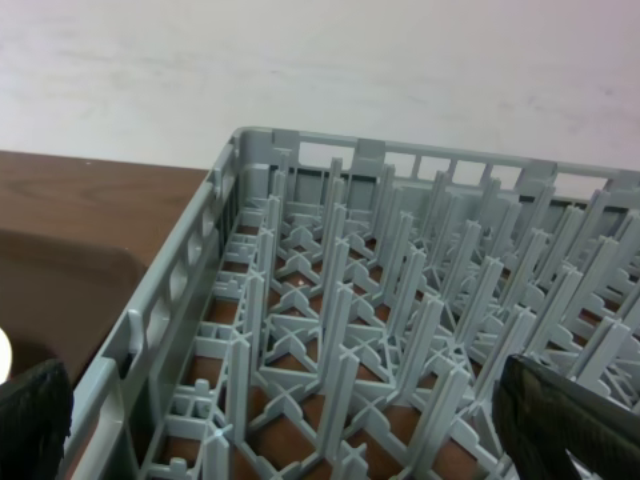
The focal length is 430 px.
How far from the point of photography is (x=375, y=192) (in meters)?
0.492

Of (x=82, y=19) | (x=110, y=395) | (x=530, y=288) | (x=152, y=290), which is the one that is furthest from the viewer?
(x=82, y=19)

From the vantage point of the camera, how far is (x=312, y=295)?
1.238 feet

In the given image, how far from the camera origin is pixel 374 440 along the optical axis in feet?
0.900

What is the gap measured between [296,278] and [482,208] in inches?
8.87

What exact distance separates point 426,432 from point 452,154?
0.335 meters

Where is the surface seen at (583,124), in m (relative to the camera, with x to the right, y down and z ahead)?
(0.339, -0.150, 0.594)

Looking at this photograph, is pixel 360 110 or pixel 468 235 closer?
pixel 468 235

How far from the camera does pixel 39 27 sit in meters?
0.490

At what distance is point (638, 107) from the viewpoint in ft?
1.925

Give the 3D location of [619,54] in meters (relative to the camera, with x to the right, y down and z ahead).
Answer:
(0.357, -0.223, 0.553)

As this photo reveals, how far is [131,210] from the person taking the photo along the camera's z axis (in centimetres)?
47.9

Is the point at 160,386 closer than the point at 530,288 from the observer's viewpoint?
Yes

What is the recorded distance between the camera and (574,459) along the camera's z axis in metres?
0.078

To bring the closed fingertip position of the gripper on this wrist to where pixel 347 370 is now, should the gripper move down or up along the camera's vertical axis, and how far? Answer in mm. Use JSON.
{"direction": "down", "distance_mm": 29}

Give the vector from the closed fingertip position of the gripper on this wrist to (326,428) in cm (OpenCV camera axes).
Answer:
(1.3, 6.8, 14.1)

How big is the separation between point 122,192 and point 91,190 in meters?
0.038

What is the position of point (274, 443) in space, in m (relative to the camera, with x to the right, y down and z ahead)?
(-0.028, 0.123, 0.260)

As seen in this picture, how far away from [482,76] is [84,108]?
1.680 feet

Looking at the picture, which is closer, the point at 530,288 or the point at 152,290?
the point at 152,290

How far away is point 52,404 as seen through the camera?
83mm

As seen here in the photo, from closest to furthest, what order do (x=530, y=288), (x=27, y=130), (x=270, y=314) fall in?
1. (x=270, y=314)
2. (x=530, y=288)
3. (x=27, y=130)

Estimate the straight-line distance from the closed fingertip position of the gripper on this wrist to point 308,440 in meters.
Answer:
0.192

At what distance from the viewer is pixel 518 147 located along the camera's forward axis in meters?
0.604

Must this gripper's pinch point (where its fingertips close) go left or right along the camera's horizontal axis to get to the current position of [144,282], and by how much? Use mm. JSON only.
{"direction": "left", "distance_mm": 84}

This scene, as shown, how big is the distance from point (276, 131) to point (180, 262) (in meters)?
0.244

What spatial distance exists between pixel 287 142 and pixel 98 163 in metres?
0.285
